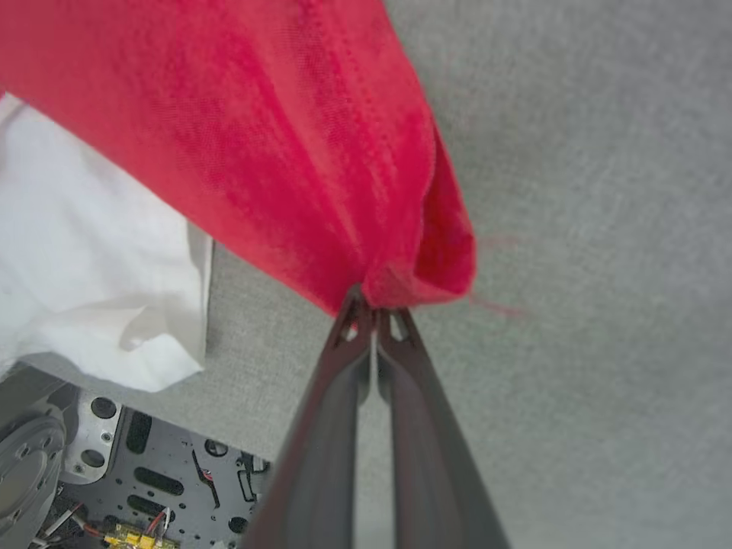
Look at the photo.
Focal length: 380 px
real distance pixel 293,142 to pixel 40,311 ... 122 mm.
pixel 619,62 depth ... 99 mm.
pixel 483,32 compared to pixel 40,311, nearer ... Pixel 483,32.
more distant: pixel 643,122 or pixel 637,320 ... Pixel 637,320.
